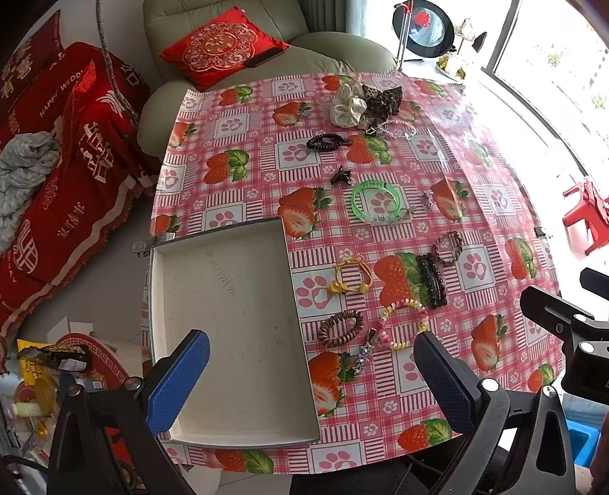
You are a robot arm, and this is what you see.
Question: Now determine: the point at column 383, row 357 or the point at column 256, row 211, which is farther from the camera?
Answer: The point at column 256, row 211 is deeper.

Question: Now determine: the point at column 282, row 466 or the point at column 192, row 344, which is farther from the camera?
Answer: The point at column 282, row 466 is deeper.

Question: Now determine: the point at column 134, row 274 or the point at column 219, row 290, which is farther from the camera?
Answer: The point at column 134, row 274 is deeper.

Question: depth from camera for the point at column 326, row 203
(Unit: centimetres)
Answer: 36.6 cm, roughly.

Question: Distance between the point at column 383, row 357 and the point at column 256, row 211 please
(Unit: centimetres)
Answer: Straight line: 27.7 cm.

